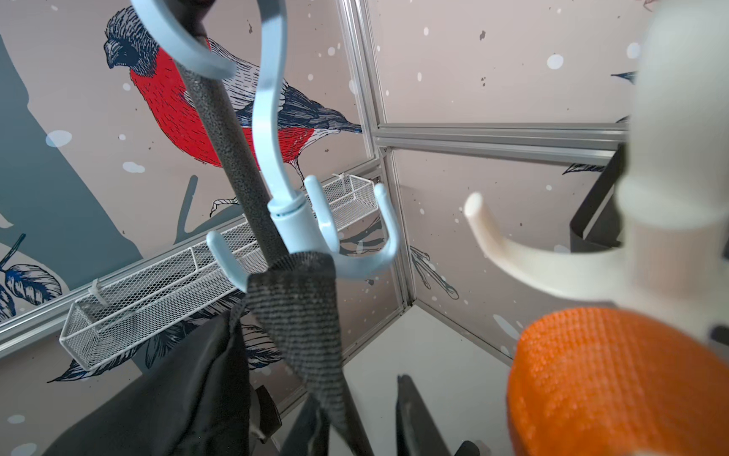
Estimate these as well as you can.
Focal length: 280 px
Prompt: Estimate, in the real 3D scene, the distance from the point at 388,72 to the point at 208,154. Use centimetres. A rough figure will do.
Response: 34cm

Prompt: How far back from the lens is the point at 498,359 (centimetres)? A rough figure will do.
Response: 58cm

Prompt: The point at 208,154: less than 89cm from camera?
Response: Yes

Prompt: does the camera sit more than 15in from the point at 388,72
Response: Yes

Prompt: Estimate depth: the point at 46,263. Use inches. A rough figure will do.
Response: 15in

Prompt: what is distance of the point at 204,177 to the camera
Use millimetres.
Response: 453mm

